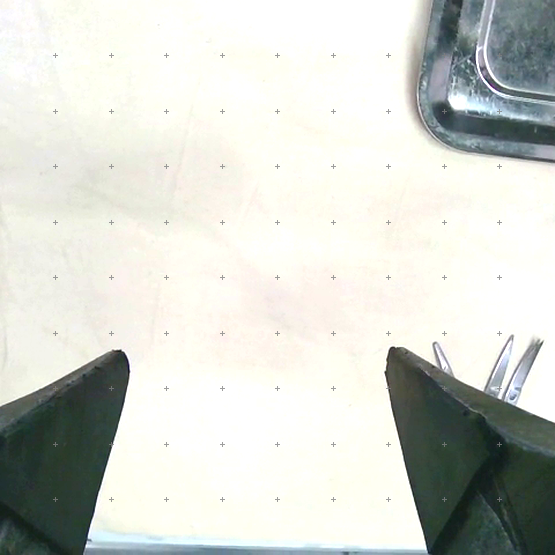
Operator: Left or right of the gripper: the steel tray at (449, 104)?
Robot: Right
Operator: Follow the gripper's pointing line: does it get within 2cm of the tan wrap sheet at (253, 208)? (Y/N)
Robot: N
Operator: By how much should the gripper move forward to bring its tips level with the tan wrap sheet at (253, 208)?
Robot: About 13.3cm
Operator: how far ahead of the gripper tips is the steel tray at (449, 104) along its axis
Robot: About 16.9cm
